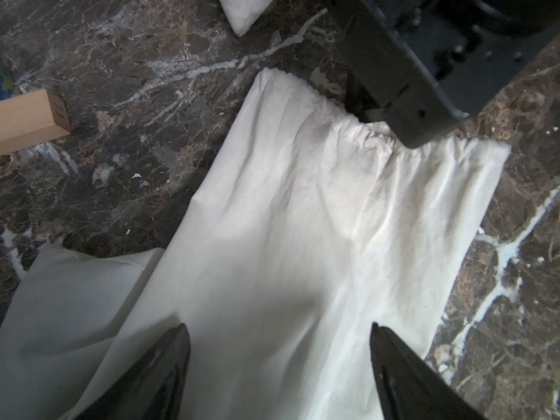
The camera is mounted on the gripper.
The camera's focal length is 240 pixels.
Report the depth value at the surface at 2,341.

0.11 m

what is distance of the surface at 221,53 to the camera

0.17 m

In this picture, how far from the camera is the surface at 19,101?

0.15 m

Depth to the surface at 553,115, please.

0.19 m

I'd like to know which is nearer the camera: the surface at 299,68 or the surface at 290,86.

the surface at 290,86

